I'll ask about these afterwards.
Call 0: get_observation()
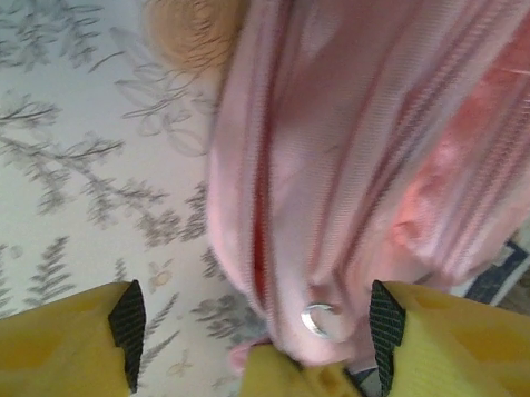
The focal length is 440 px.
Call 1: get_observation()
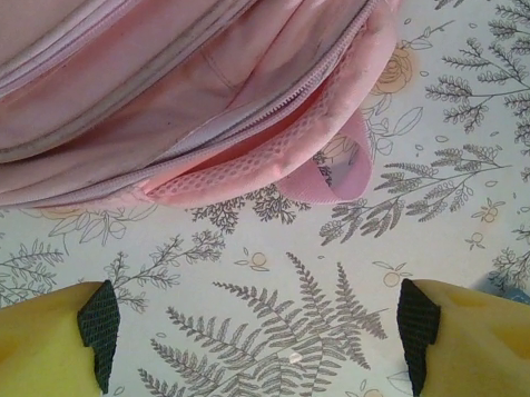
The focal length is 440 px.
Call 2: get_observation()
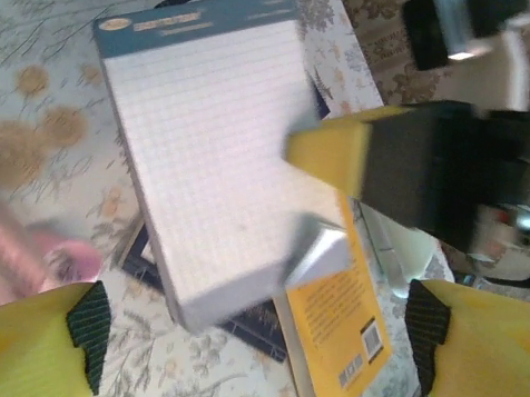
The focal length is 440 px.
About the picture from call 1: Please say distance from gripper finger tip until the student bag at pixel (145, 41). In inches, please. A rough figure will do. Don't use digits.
Five inches.

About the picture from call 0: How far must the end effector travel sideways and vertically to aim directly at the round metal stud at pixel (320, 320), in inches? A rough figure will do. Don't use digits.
Right: one inch; down: two inches.

